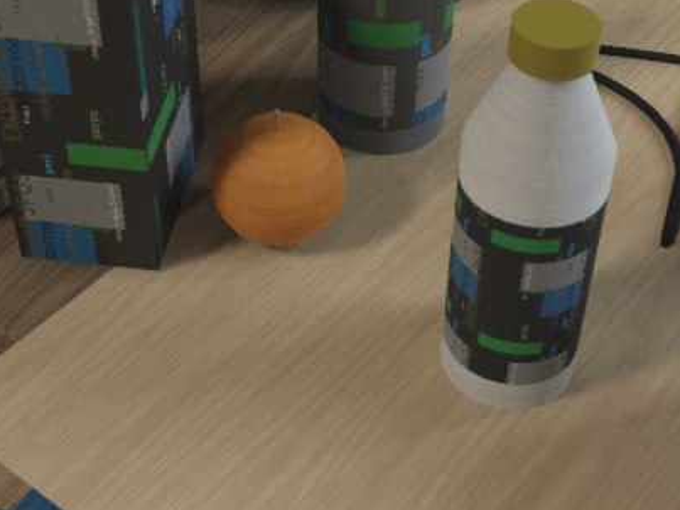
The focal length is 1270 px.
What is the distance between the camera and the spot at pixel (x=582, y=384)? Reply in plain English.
Maybe 51.8 cm.

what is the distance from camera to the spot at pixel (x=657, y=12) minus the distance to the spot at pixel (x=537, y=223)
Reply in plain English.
The gap is 27.8 cm.

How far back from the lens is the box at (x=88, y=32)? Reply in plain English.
About 47.5 cm.

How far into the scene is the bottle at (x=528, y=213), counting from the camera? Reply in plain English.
It's roughly 43.6 cm from the lens.

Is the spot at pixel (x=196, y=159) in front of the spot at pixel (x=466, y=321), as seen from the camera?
nope

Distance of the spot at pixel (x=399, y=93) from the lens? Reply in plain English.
Roughly 59.5 cm from the viewpoint.

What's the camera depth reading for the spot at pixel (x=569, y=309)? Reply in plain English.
Roughly 47.6 cm.

